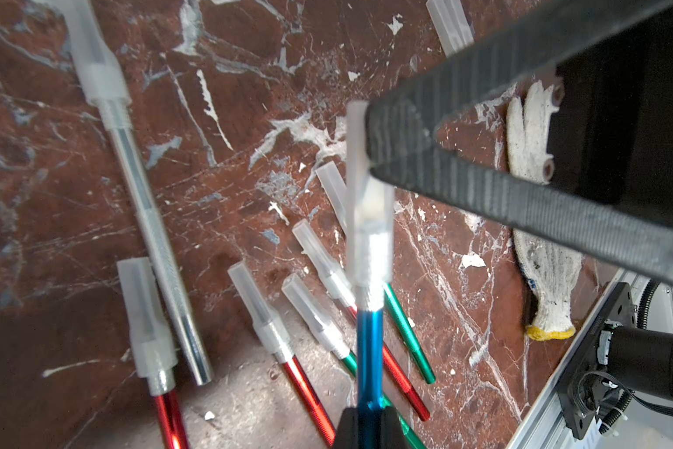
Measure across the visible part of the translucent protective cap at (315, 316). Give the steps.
Real size ≈ 4.9 cm
Endpoints: (287, 277), (344, 357)
Size in pixels = √((344 - 287)² + (357 - 277)²) = 98 px
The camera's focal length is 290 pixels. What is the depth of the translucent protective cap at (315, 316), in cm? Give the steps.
Depth = focal length × real size / size in pixels = 290 × 4.9 / 98 = 14.5 cm
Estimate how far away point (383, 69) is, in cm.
17.9
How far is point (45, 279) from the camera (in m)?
0.099
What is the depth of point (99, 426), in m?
0.107
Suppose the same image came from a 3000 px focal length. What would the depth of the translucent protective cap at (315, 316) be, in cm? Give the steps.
Depth = focal length × real size / size in pixels = 3000 × 4.9 / 98 = 150.0 cm
